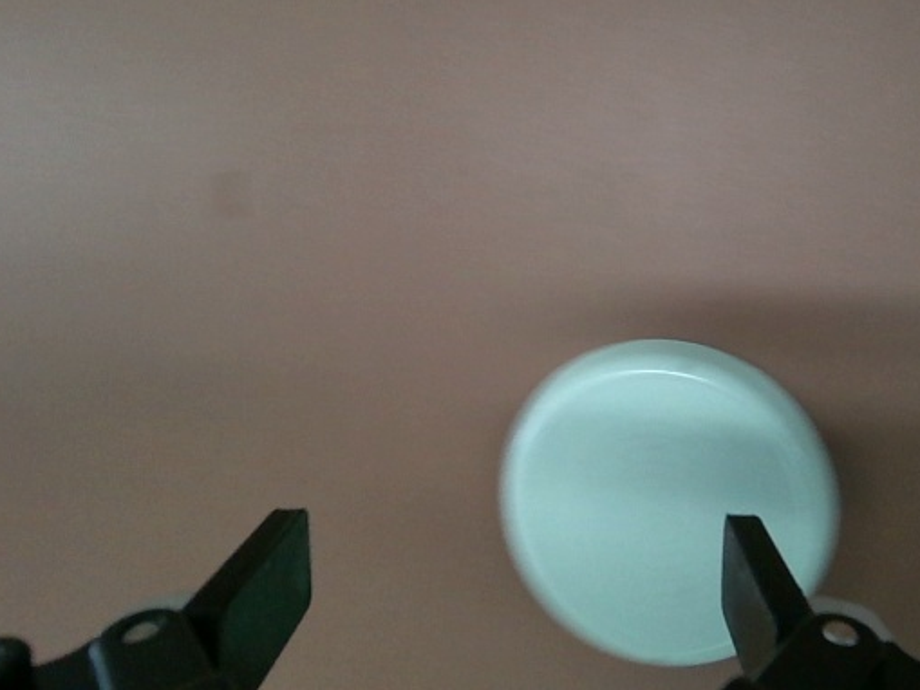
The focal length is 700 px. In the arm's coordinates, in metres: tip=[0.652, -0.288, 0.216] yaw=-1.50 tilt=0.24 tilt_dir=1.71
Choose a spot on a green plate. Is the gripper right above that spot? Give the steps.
Green plate: pixel (667, 501)
Going straight down, the gripper lands at: (643, 334)
Error right in the picture ≈ 0.014 m
Error up in the picture ≈ -0.087 m
Picture right, in the arm's axes = (cos(yaw), sin(yaw)) = (cos(-1.50), sin(-1.50)) = (0.071, -0.997)
Picture up, in the arm's axes = (-sin(yaw), cos(yaw)) = (0.997, 0.071)
Move = error right * picture right + error up * picture up = 0.014 * (0.071, -0.997) + (-0.087) * (0.997, 0.071) = (-0.086, -0.020) m
Target = tip + move = (0.652, -0.288) + (-0.086, -0.020) = (0.566, -0.308) m
Distance to move = sqrt((-0.086)^2 + (-0.020)^2) = 0.088 m
Lined up (within 0.02 m)? 0.088 >= 0.02, so no
